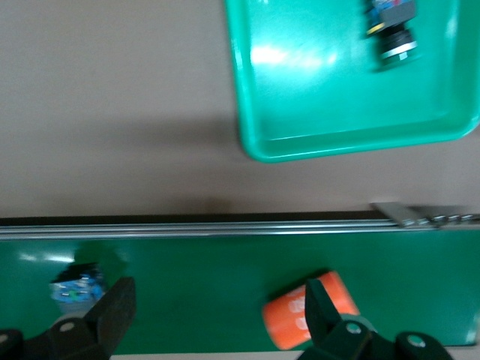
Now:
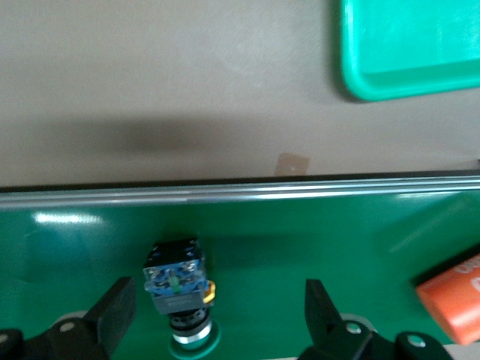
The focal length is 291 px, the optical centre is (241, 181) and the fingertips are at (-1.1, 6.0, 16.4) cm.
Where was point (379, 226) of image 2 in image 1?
[254, 256]
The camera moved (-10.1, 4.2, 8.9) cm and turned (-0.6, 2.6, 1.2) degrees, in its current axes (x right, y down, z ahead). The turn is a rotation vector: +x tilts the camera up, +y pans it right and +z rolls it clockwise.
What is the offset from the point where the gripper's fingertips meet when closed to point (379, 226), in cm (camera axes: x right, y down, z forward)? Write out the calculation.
Same point in image 1: (254, 256)
Lens distortion: small
With the camera's turn undone = (254, 256) rotated by (0.6, -2.6, -1.2) degrees = (242, 253)
Disparity in x = 242 - 379 = -137 px
Pixels from centre = 242 - 241 = 1 px
Depth = (focal length * move right - pixels from centre * move ahead) / disparity = (291 * (-10.1) - 1 * 8.9) / (-137) = (-2939.1 - 8.9) / (-137) = -2948 / (-137) = 21.5 cm
Right of the camera = (x - centre x) * depth / focal length = (379 - 241) * 21.5 / 291 = 10.2 cm
Down from the camera = (y - centre y) * depth / focal length = (226 - 181) * 21.5 / 291 = 3.3 cm
From the fingertips = (right, down, depth) - fingertips = (10.2, 3.3, 21.5) - (-1.1, 6.0, 16.4) = (11.3, -2.7, 5.1) cm
Between the fingers? no
